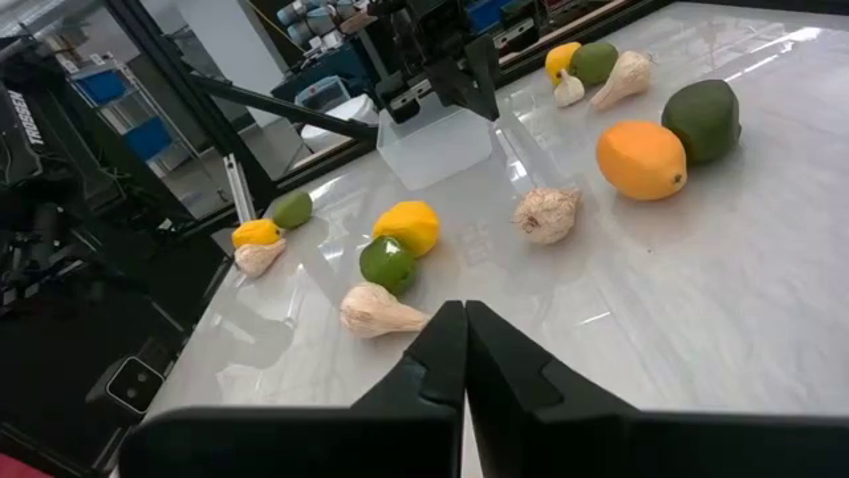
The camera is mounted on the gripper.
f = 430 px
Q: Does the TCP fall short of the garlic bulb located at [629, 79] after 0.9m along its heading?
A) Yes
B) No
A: B
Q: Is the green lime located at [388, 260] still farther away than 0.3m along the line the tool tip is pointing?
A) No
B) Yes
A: A
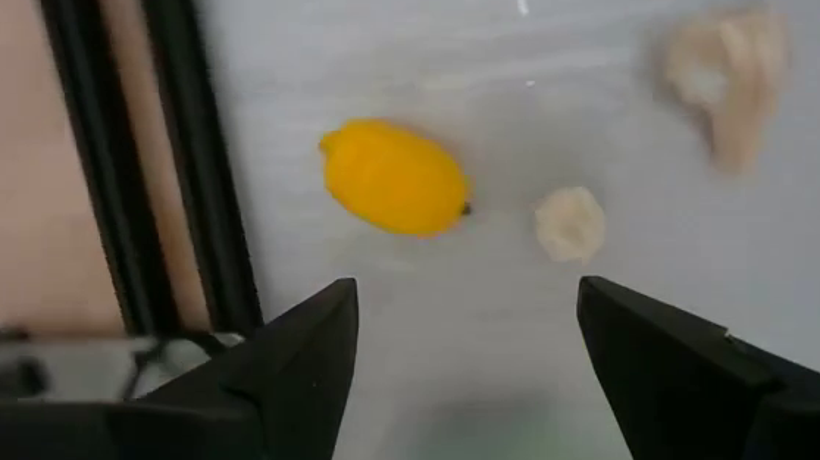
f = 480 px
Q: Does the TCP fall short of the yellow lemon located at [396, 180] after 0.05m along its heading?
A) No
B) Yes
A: B
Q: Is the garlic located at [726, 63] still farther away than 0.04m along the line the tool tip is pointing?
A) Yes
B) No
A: A
